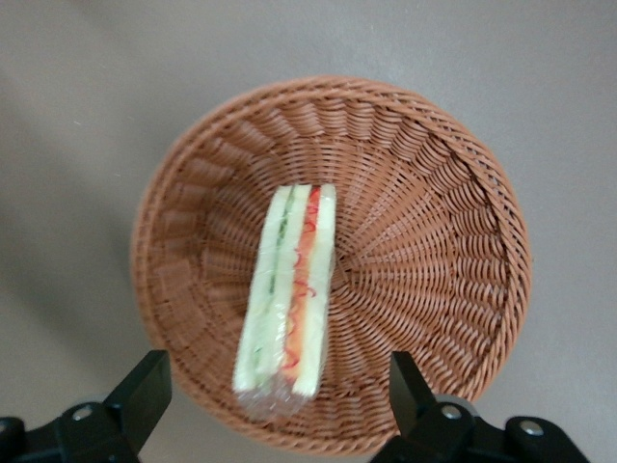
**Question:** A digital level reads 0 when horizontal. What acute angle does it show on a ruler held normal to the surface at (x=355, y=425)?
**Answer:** Around 40 deg.

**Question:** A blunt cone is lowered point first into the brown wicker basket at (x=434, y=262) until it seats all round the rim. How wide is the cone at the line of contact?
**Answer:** Around 27.3 cm.

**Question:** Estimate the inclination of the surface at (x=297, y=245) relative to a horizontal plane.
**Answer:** Around 44 deg.

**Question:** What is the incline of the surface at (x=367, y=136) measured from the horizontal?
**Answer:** Around 54 deg.

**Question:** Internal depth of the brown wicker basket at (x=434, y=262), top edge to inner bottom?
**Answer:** Around 4.5 cm.

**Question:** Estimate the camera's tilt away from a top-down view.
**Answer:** Around 12 deg.

